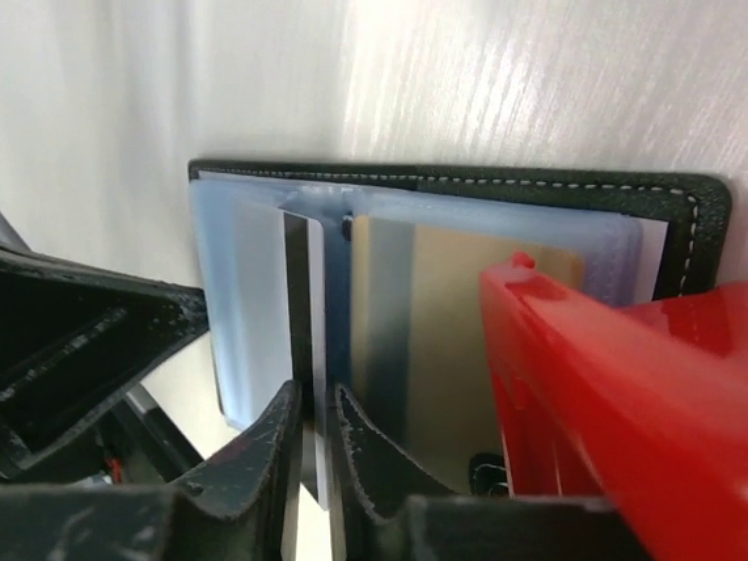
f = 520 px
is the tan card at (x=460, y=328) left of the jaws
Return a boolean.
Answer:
False
